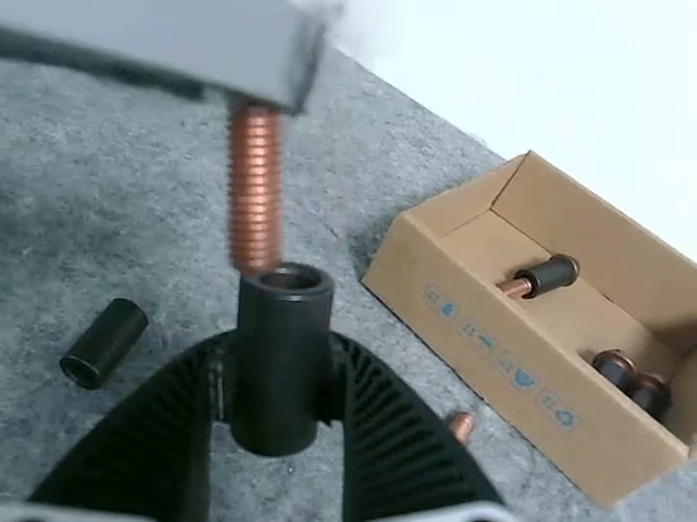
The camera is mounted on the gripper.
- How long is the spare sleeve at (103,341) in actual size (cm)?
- 3.8 cm.
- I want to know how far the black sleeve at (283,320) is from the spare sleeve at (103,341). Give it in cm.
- 13.4 cm.
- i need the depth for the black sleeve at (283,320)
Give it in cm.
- 10.8 cm.
